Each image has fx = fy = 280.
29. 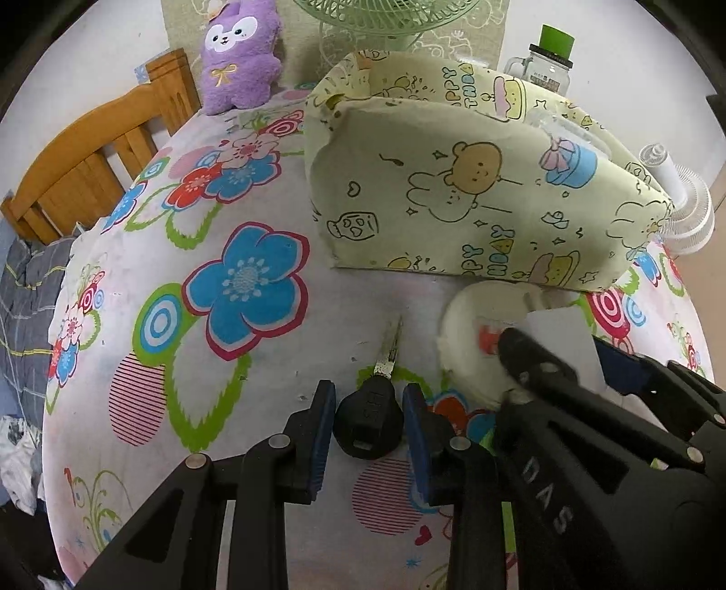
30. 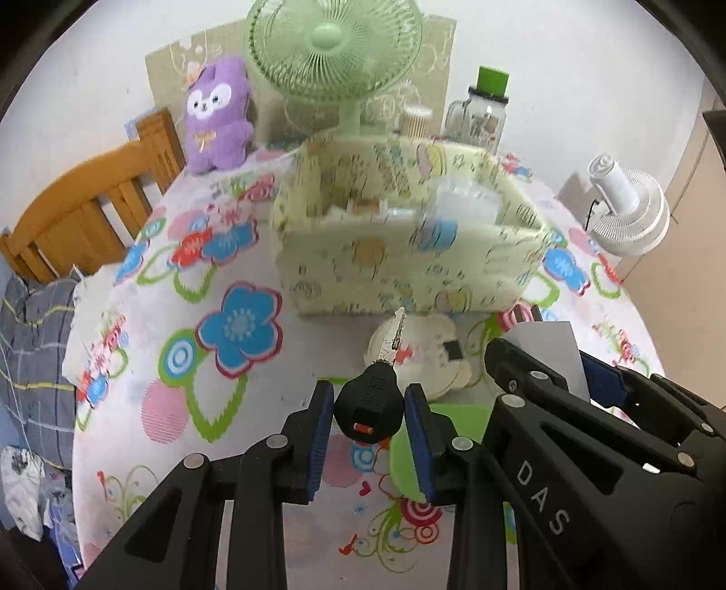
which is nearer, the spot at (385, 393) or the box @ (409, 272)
the spot at (385, 393)

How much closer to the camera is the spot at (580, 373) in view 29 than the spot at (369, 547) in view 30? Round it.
4 centimeters

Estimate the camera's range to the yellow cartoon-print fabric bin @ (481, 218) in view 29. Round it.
11 centimeters

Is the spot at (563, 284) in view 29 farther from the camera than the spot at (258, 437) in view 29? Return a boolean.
true

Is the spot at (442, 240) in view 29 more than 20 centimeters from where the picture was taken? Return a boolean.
false

